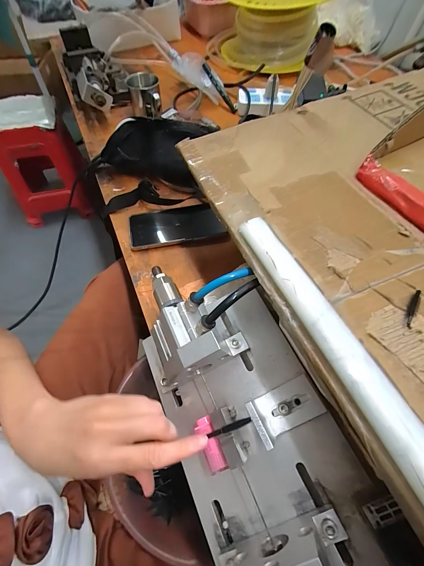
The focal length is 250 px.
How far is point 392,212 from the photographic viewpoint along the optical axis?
0.879ft

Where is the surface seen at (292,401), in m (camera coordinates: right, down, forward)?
(0.078, 0.117, 0.242)

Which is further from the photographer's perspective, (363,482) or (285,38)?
(285,38)

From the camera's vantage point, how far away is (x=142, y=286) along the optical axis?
38.0 centimetres

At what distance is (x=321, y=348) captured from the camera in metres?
0.18

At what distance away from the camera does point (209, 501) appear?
0.758ft

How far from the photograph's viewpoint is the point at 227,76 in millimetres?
729

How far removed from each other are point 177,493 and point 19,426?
316 mm

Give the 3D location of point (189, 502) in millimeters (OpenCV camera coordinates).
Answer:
(-39, 368, 394)

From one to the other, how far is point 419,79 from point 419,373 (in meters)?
0.45

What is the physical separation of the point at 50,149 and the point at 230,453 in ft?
4.86

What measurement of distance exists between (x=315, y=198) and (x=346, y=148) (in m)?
0.11

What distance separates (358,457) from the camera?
216 mm

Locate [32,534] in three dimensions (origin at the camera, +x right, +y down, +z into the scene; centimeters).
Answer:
(-17.7, 24.8, 22.5)

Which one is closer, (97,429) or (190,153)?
(97,429)

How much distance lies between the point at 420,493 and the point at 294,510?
0.399ft

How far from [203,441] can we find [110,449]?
70 mm

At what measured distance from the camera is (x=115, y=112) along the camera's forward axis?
663mm

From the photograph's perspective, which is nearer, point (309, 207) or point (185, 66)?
point (309, 207)

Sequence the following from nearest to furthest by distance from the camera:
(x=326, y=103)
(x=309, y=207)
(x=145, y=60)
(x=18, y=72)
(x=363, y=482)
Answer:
(x=363, y=482) < (x=309, y=207) < (x=326, y=103) < (x=145, y=60) < (x=18, y=72)

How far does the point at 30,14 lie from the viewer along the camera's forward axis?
103.0 centimetres

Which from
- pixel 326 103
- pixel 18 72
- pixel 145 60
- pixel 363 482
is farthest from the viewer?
pixel 18 72

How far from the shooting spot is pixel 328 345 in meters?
0.18
